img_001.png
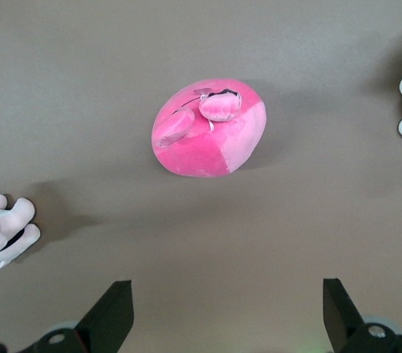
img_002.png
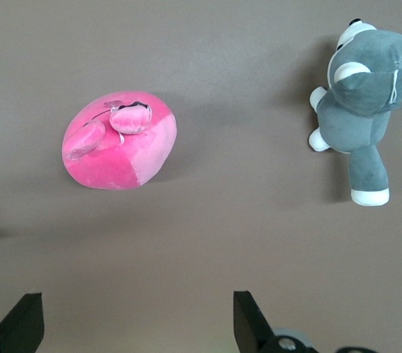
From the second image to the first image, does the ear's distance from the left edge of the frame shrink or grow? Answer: grow
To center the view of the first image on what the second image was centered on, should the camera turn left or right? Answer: right
